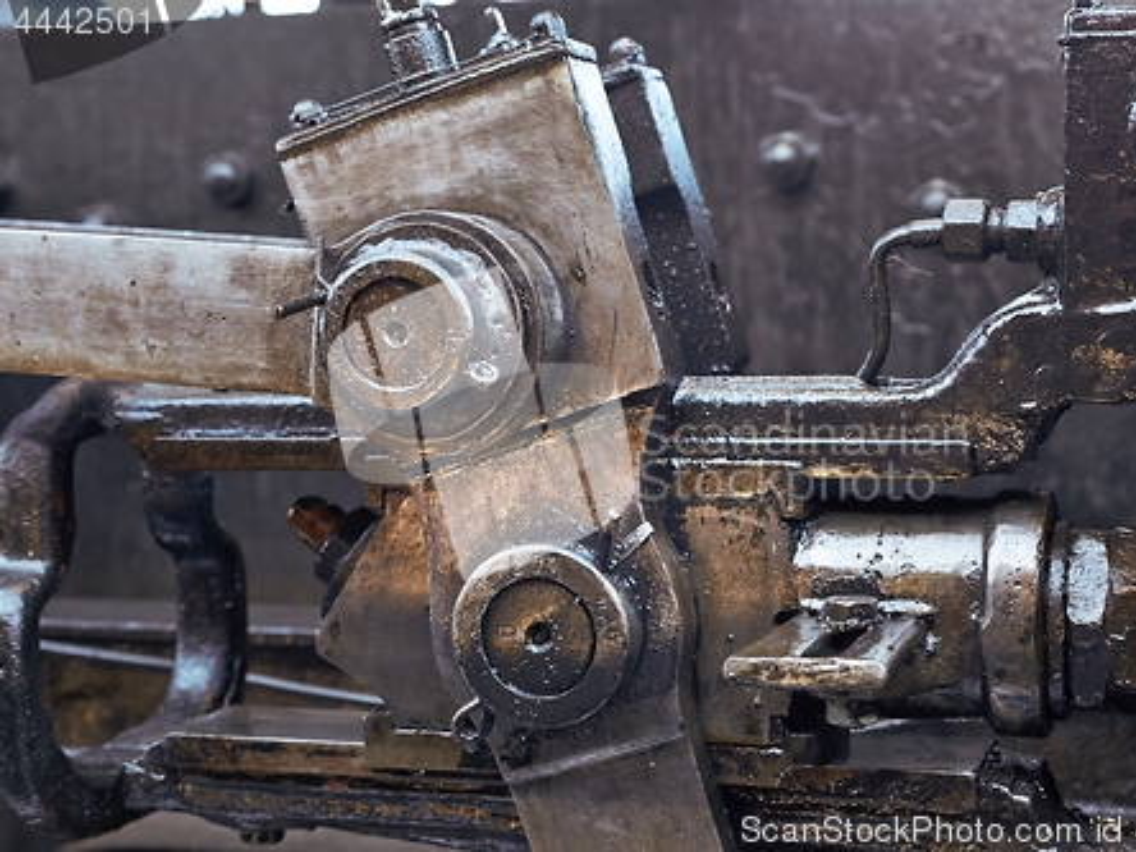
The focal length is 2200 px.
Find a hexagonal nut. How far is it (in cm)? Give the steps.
Location: (1134, 617)
Edge pixels: (1132, 528), (1132, 710)
Span in pixels = 710 − 528 = 182 px
Real span ≈ 10.6 cm
Distance from the camera = focal length × real span ÷ span in pixels = 2200 × 10.6 ÷ 182 = 128.1 cm
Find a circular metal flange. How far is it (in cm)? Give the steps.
Location: (438, 331)
Edge pixels: (367, 438), (507, 228)
Span in pixels = √((507 − 367)² + (438 − 228)²) = 252 px
Real span ≈ 14.8 cm
Distance from the camera = focal length × real span ÷ span in pixels = 2200 × 14.8 ÷ 252 = 129.2 cm
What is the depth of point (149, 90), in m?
1.909
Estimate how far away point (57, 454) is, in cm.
150.6
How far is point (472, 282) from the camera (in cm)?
128.2
